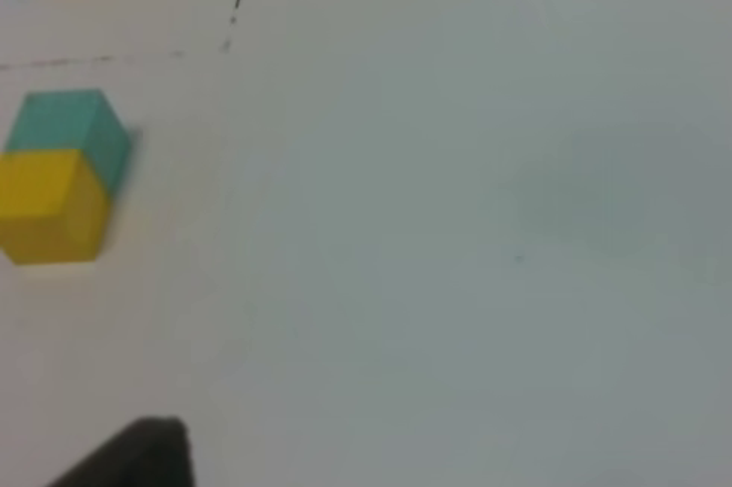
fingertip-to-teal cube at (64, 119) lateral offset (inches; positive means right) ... -6.6
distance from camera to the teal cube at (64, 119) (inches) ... 14.3
